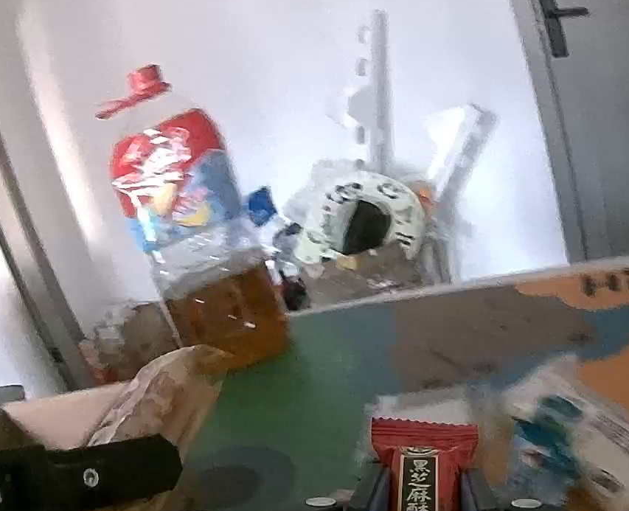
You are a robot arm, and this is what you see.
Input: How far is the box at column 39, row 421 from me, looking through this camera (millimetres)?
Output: I'd say 342 millimetres.
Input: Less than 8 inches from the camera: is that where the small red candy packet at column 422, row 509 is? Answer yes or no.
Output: yes
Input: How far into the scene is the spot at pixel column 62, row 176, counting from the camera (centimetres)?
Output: 261.9 centimetres.
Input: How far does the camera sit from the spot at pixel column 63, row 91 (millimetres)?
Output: Around 2424 millimetres.
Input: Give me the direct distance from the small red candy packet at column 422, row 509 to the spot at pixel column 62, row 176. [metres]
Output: Around 2.882 metres.
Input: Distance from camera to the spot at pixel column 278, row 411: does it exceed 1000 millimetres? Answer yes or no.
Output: no
